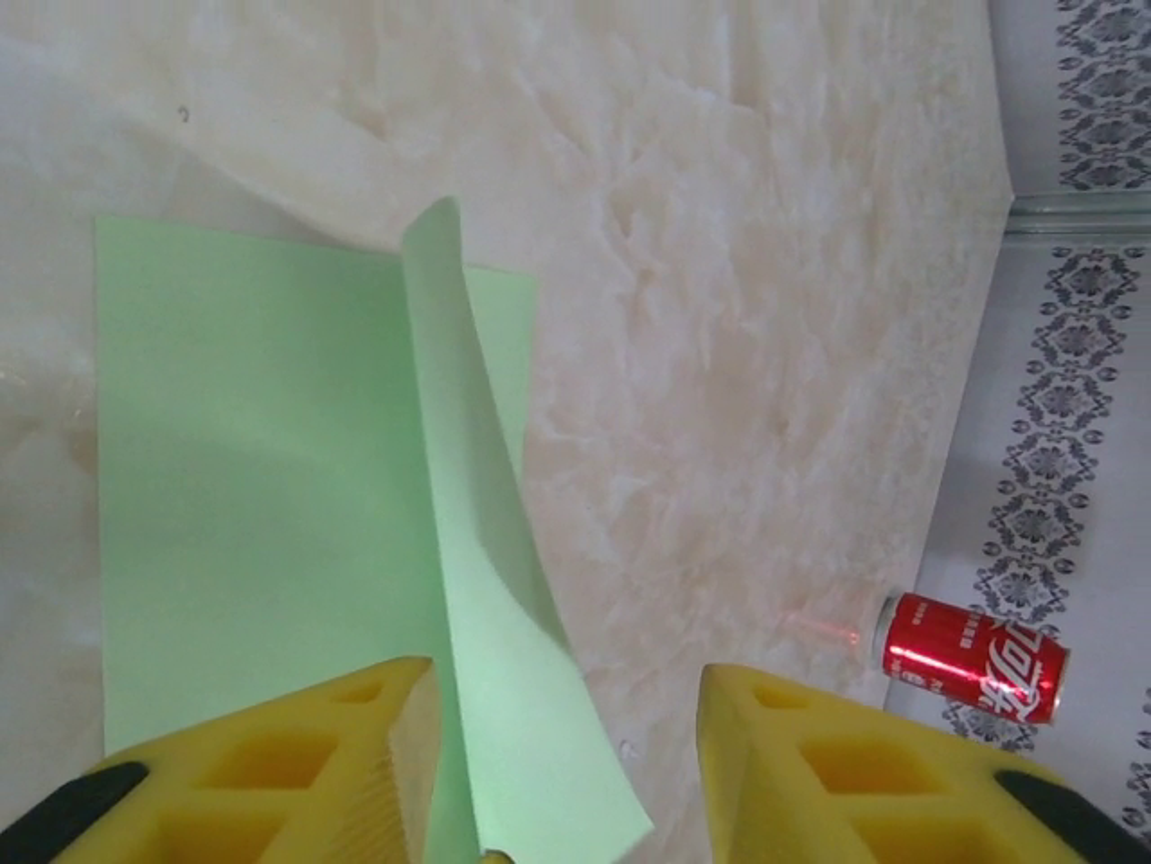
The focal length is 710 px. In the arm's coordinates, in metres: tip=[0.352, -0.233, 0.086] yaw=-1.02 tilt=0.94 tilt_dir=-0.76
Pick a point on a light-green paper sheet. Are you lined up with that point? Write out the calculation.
Light-green paper sheet: pixel (313, 405)
Where the gripper would land if it went straight down: (274, 559)
Offset right in the picture ≈ 0.011 m
Offset up in the picture ≈ 0.029 m
Picture right, in the arm's axes = (cos(yaw), sin(yaw)) = (cos(-1.02), sin(-1.02)) = (0.523, -0.852)
Picture up, in the arm's axes = (-sin(yaw), cos(yaw)) = (0.852, 0.523)
Move = offset right * picture right + offset up * picture up = 0.011 * (0.523, -0.852) + 0.029 * (0.852, 0.523) = (0.030, 0.006) m
Goal = tip + move = (0.352, -0.233) + (0.030, 0.006) = (0.382, -0.227) m
Distance to move = sqrt(0.030^2 + 0.006^2) = 0.031 m
Lined up (within 0.02 m)? 0.031 >= 0.02, so no
